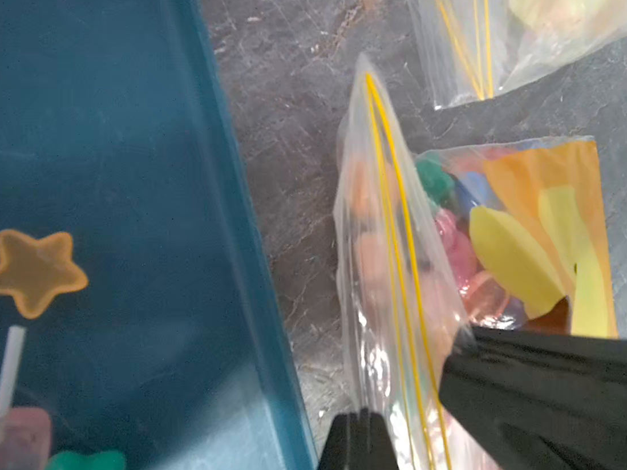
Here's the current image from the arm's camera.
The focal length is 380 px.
**How far apart sideways are the gripper tips and the orange star candy at (35, 274), and in what direction?**
0.081 metres to the left

**How much distance separates the camera from the ziploc bag at (385, 348)?**
About 0.120 metres

**how far sideways is the ziploc bag at (385, 348) from the tool tip**
0.010 metres to the right

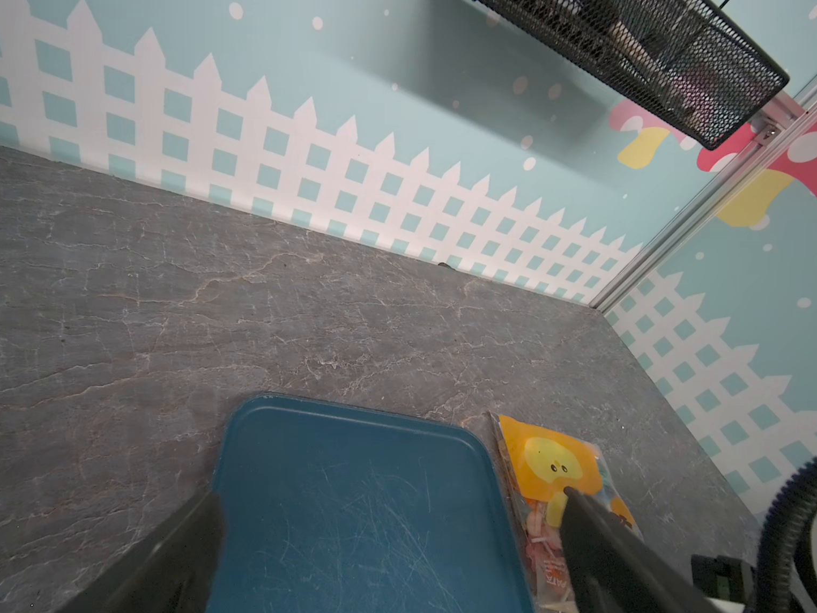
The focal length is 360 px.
**How far apart sideways are the gripper tips and the ziploc bag at (550, 461), and in what direction?**
0.185 metres to the right

**How much distance separates the camera from the ziploc bag at (550, 461)?**
About 0.412 metres

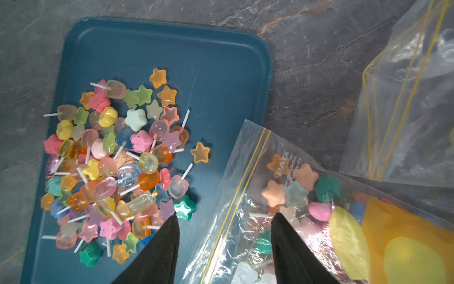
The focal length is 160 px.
**How far apart sideways are the gripper tips and the blue tray at (216, 63), and in what direction?**
0.009 metres to the left

**How much distance separates the camera from the blue tray at (216, 63)?**
About 0.179 metres

